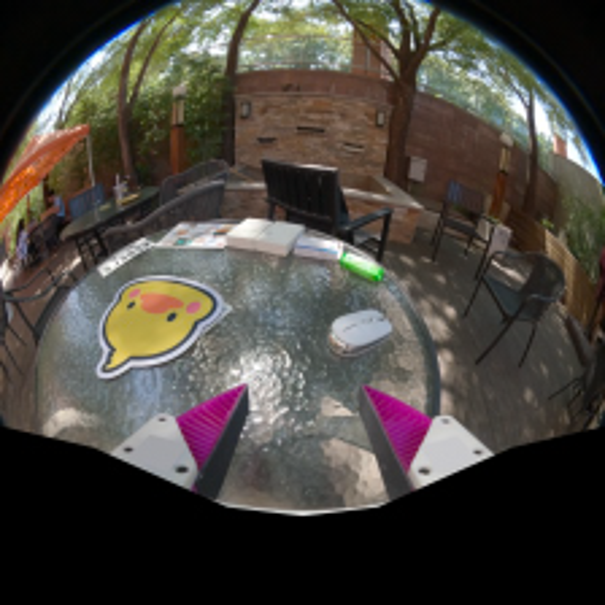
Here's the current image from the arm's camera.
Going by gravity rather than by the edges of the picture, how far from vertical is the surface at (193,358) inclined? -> 90 degrees
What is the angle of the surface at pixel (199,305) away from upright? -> 90 degrees
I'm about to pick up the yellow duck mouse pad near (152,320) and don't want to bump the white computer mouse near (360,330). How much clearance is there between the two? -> 16 centimetres
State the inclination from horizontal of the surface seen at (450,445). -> 38 degrees
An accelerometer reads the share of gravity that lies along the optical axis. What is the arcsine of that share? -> 40 degrees
